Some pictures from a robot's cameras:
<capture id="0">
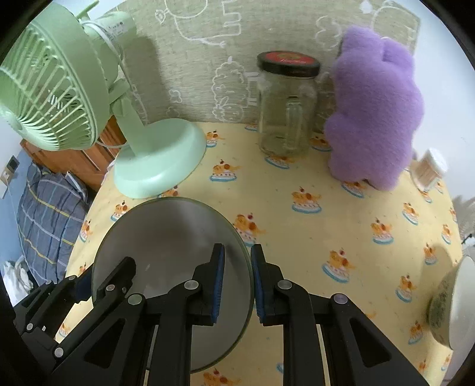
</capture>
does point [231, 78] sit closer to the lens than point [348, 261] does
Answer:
no
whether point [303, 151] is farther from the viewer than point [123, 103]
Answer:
yes
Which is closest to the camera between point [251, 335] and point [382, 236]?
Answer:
point [251, 335]
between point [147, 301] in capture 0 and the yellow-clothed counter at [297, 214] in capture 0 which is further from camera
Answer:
the yellow-clothed counter at [297, 214] in capture 0
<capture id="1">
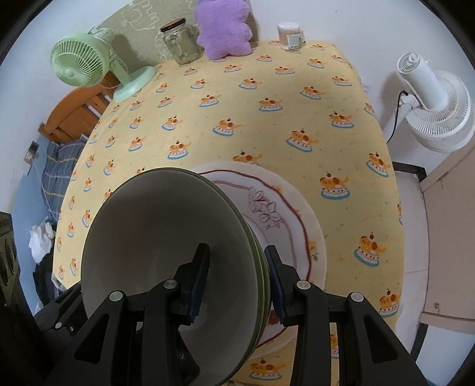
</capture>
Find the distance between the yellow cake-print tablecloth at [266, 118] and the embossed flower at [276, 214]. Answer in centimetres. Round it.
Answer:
about 17 centimetres
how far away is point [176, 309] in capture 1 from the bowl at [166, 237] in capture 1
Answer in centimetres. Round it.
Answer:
about 7 centimetres
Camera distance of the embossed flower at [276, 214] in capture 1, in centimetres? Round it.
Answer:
about 16 centimetres
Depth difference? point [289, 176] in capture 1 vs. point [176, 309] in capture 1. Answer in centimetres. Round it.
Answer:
about 15 centimetres
